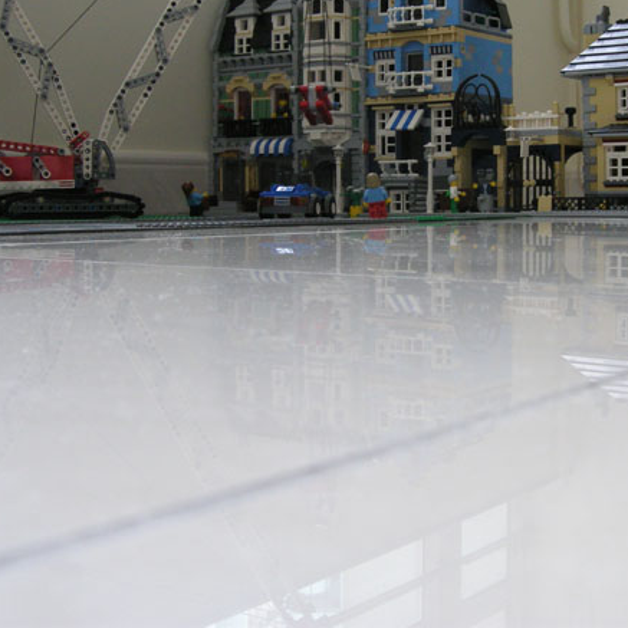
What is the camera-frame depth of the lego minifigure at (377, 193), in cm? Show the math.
Edge pixels: (375, 172), (375, 218)
Real span across the line of sight ~ 4.1 cm
Span in pixels = 218 - 172 = 46 px
Focal length ~ 1190 px
Depth = focal length * real span / span in pixels = 1190 * 4.1 / 46 = 106.1 cm
